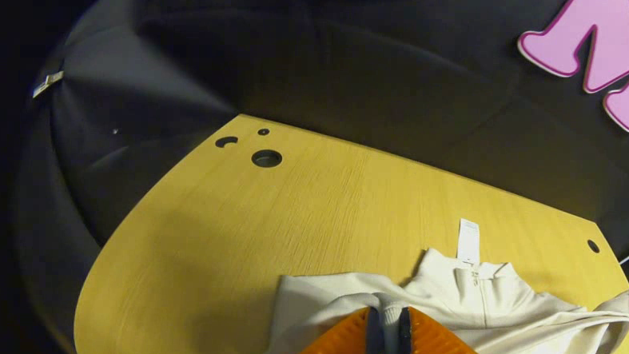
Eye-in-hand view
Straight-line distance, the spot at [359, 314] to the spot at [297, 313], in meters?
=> roughly 0.142 meters
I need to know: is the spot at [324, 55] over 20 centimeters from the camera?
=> yes
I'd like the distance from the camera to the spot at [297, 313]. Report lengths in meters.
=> roughly 0.234 meters
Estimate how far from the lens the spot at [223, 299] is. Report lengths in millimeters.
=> roughly 249 millimeters
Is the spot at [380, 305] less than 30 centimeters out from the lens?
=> yes
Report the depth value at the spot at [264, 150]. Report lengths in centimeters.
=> roughly 48.2 centimeters
